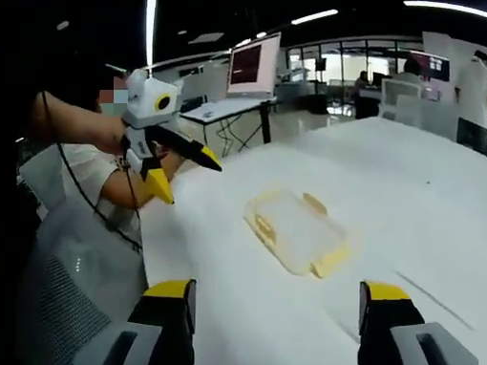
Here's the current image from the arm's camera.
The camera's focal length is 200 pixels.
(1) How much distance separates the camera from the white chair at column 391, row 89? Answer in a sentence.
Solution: The white chair at column 391, row 89 lies at roughly 171.1 cm from the camera.
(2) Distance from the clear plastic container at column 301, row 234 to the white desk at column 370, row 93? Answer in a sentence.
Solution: The segment joining the white desk at column 370, row 93 and the clear plastic container at column 301, row 234 has a length of 454.5 cm.
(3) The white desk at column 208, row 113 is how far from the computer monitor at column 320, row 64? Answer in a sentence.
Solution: The real-world distance between the computer monitor at column 320, row 64 and the white desk at column 208, row 113 is approximately 478.6 cm.
